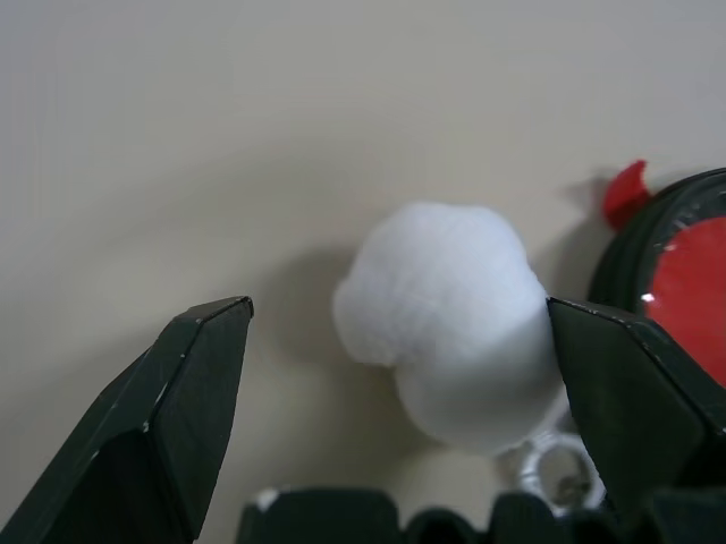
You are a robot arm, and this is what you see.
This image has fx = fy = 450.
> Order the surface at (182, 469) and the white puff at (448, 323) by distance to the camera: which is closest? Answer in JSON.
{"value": "surface at (182, 469)"}
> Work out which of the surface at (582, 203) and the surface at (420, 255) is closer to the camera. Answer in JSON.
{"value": "surface at (420, 255)"}
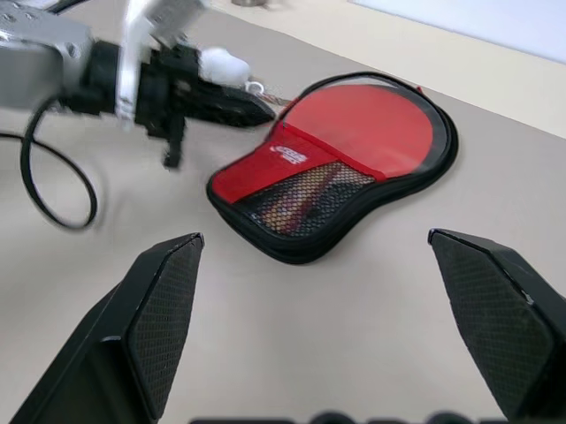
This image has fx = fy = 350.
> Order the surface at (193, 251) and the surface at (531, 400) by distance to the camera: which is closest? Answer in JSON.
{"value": "surface at (531, 400)"}
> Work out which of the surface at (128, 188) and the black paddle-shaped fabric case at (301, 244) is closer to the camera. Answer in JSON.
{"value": "black paddle-shaped fabric case at (301, 244)"}
